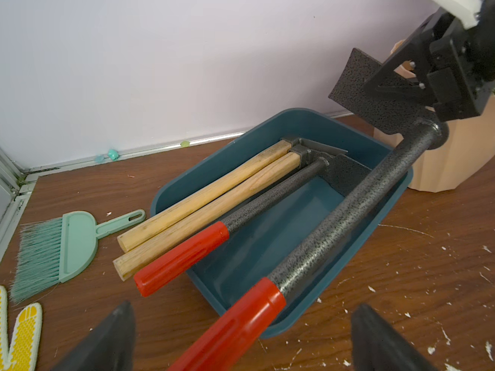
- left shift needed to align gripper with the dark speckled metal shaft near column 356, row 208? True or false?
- false
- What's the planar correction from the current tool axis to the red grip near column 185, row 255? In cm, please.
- To center the red grip near column 185, row 255 on the tool axis, the gripper moves 5.9 cm to the left and 11.9 cm down.
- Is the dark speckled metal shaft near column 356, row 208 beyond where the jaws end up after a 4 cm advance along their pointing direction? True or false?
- true
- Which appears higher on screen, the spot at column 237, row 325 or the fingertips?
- In the image, the fingertips appear higher than the spot at column 237, row 325.
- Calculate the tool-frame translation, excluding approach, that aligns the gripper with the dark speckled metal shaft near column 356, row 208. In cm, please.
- It's 8.4 cm to the right and 2.1 cm down in the gripper's frame.
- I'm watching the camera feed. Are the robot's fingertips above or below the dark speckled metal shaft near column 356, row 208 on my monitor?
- In the picture, the robot's fingertips are below the dark speckled metal shaft near column 356, row 208.
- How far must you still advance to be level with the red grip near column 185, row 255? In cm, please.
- It's 14.3 cm.
